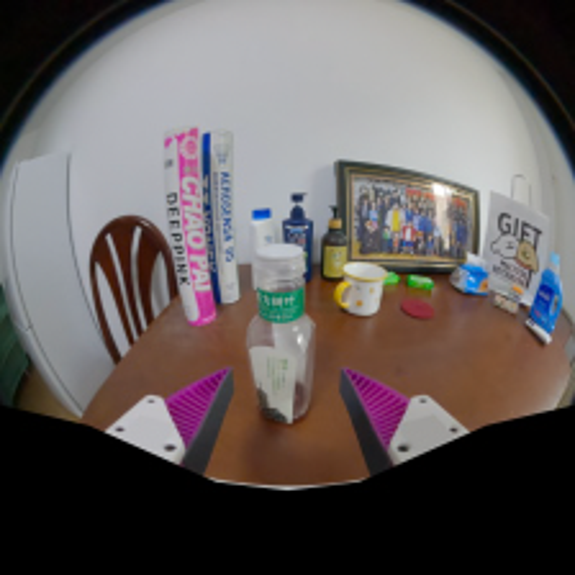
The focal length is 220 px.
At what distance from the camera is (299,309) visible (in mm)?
187

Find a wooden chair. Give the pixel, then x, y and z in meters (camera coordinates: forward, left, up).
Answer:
(127, 278), at (0.626, 0.560, 0.027)

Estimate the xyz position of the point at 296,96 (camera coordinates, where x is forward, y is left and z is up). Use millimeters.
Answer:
(529, -25, 621)

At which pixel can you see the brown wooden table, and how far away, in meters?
(450, 373), 0.274 meters

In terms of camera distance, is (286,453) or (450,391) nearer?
(286,453)

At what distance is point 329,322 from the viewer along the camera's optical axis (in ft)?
1.43

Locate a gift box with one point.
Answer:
[517, 252]

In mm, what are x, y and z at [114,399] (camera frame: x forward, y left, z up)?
(230, 274, -177)

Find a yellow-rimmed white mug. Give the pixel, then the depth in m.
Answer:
(363, 288), 0.421 m

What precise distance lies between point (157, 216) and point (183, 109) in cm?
41.8

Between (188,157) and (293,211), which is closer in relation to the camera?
(188,157)

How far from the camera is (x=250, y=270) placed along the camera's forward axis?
692 mm

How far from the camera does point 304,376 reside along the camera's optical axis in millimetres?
205

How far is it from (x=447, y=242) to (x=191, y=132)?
82.1cm

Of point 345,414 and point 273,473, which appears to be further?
point 345,414

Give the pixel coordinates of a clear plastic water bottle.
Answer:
(281,334)

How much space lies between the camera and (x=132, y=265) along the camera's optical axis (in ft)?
2.05

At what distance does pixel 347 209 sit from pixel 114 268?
80.4 cm

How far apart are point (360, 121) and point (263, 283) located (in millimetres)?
712

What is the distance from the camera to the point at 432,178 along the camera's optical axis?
0.57 m

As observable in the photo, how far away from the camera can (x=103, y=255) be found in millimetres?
579

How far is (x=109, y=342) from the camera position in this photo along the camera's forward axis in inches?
25.75
